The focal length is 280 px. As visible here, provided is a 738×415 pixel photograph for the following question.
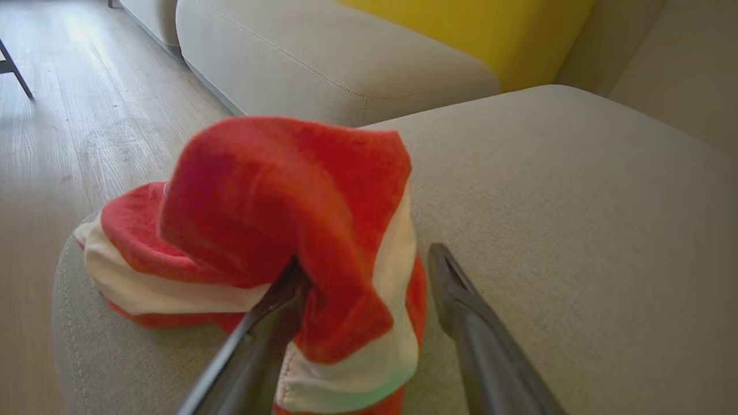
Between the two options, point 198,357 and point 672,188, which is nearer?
point 198,357

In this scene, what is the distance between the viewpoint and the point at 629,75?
2.762 feet

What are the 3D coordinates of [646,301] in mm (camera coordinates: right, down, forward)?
(201, 69, 197)

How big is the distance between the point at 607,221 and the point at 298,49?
0.62 meters

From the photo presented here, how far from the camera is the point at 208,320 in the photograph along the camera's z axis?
148 mm

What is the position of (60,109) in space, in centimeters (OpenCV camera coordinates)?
(-103.5, -32.8, 92.2)

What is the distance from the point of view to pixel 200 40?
0.93 metres

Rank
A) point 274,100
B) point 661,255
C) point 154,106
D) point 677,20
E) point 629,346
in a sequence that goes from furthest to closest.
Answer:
point 154,106 → point 677,20 → point 274,100 → point 661,255 → point 629,346

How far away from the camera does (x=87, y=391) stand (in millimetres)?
140

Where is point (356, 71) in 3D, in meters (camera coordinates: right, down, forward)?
(-0.019, -0.255, 0.540)

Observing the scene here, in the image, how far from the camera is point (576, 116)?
45.0 centimetres

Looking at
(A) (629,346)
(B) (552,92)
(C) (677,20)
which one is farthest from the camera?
(C) (677,20)

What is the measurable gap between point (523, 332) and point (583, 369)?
3.6 cm

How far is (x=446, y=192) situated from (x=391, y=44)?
21.89 inches

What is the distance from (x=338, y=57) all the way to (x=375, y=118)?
165mm

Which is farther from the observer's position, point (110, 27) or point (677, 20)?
point (110, 27)

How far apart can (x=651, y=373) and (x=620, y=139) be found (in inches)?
14.51

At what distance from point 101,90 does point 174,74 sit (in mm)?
280

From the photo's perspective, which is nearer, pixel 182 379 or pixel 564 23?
pixel 182 379

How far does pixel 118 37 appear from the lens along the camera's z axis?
1.49m

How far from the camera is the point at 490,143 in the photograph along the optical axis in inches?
13.43

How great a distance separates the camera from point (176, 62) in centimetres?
132.3

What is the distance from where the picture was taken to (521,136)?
36.4 centimetres
